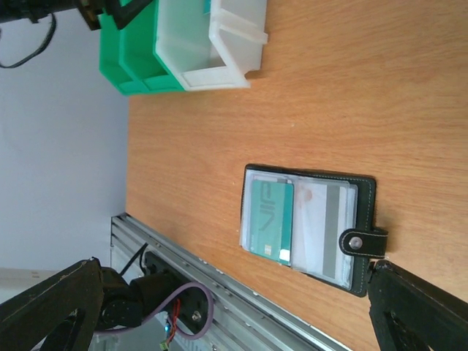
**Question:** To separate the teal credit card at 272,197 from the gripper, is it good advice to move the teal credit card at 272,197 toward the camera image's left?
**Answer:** no

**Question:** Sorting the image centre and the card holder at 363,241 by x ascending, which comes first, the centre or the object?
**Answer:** the centre

